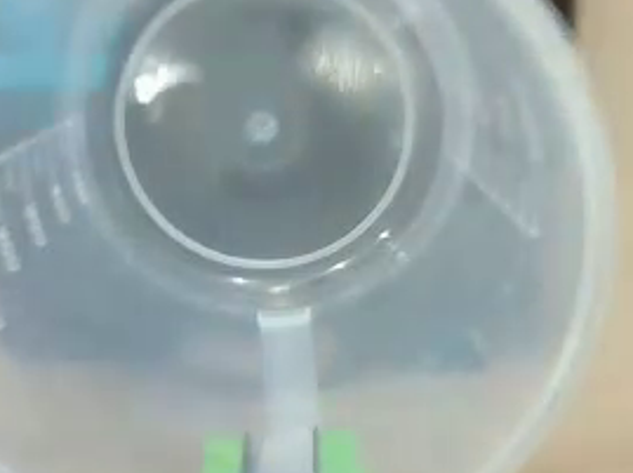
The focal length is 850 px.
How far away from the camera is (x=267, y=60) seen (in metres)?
0.186

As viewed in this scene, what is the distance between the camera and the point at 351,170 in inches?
7.70

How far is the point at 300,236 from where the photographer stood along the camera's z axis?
0.662ft

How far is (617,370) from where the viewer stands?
0.468 metres

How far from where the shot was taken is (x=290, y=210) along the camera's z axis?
0.200m

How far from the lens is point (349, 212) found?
20.0cm

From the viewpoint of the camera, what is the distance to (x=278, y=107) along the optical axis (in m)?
0.190

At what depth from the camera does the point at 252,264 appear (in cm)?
20.1
